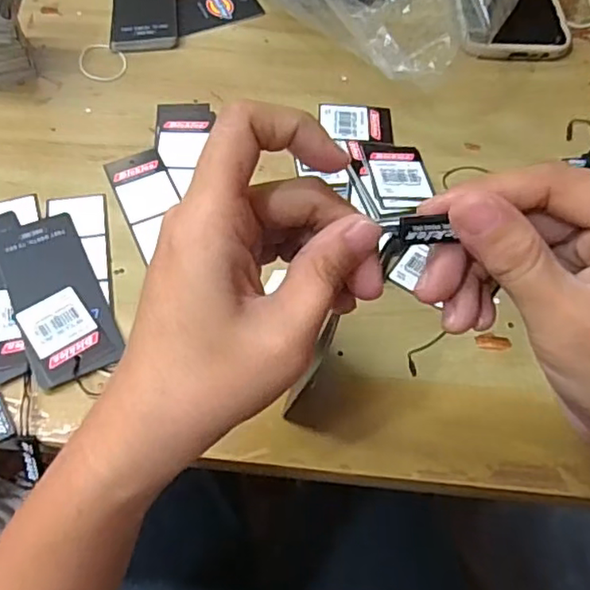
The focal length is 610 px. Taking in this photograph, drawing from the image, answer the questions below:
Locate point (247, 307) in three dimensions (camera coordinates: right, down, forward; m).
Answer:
(-0.014, 0.003, 0.177)

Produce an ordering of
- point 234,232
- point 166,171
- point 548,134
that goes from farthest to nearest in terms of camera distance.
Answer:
point 548,134
point 166,171
point 234,232

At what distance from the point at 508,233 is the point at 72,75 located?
0.366 metres

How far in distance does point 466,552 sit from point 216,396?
2.645ft

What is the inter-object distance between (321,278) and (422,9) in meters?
0.307

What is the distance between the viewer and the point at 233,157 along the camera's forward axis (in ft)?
0.560

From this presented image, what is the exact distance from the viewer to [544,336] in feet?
0.632

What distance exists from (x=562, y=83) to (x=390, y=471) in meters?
0.316

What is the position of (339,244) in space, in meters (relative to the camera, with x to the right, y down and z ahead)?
(0.013, -0.016, 0.190)

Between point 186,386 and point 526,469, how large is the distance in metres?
0.209

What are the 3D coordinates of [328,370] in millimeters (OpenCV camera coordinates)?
(17, 40, 334)

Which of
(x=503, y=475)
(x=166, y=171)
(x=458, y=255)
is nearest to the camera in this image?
(x=458, y=255)

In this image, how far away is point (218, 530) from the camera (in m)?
0.531

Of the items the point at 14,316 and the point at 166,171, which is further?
the point at 166,171

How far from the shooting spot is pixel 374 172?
389 millimetres

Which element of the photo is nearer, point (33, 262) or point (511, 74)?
point (33, 262)

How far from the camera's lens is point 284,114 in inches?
6.87

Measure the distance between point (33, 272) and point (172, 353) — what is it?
209mm

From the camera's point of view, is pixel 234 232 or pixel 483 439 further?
pixel 483 439

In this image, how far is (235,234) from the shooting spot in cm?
17.3

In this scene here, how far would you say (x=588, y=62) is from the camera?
469 millimetres

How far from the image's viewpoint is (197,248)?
0.557ft

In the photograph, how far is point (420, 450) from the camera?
32.1 cm
